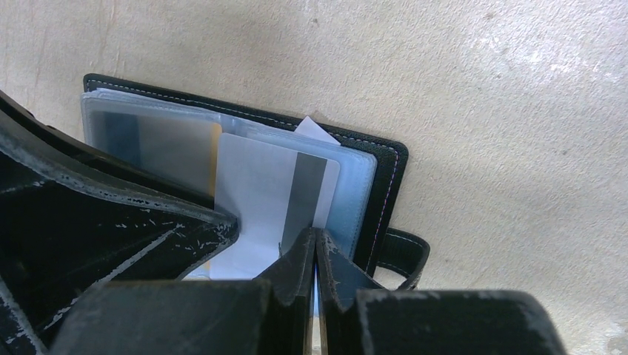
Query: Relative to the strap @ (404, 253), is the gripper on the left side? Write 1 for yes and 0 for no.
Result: 1
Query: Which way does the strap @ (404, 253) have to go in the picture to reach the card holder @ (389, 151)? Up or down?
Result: up
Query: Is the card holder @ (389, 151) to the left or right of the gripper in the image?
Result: right
